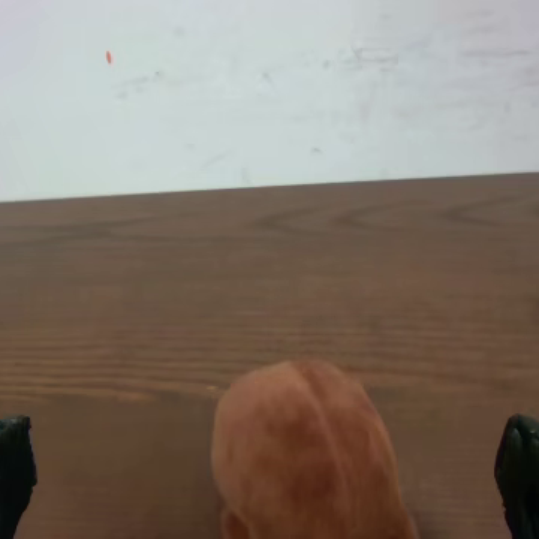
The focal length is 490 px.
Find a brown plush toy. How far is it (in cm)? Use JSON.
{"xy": [303, 454], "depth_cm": 19.5}
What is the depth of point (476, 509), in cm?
24.9
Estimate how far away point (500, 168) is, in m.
0.59
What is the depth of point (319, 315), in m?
0.39
